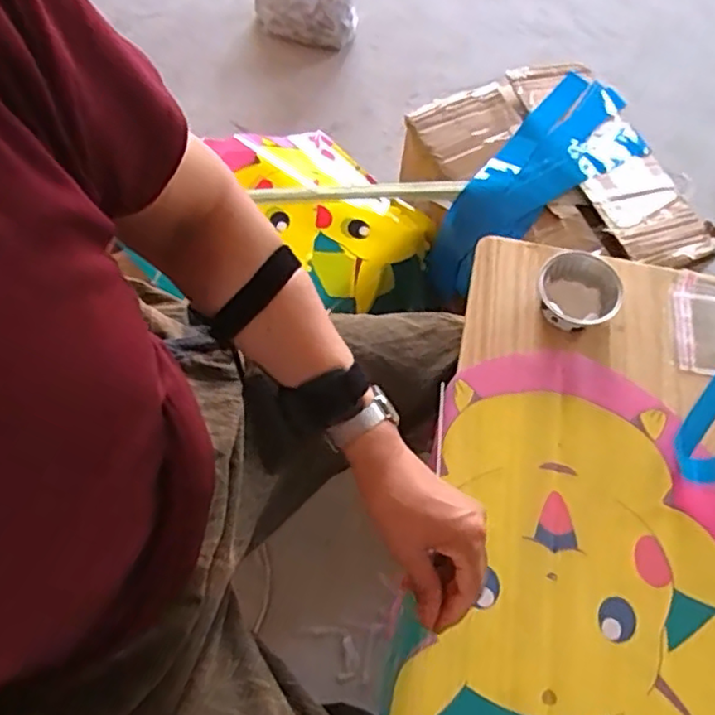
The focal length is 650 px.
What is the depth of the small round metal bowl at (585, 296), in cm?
66.2
